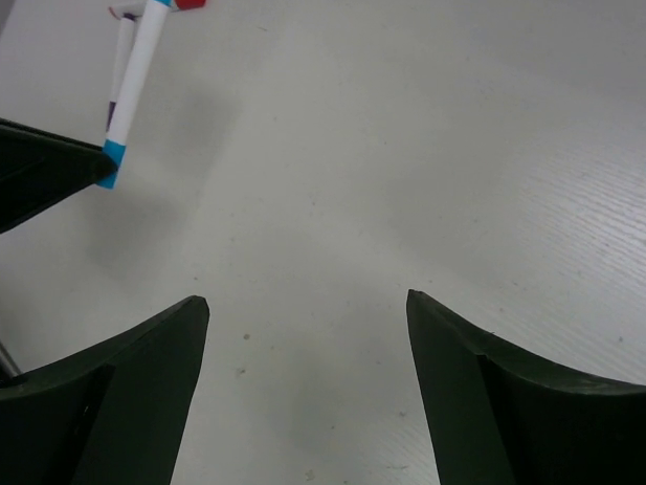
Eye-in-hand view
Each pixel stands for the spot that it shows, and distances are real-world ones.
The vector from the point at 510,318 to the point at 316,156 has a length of 7 in.
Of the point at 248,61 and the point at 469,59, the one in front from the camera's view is the point at 469,59.
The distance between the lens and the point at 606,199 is 9 in.
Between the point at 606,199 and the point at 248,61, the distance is 11 in.
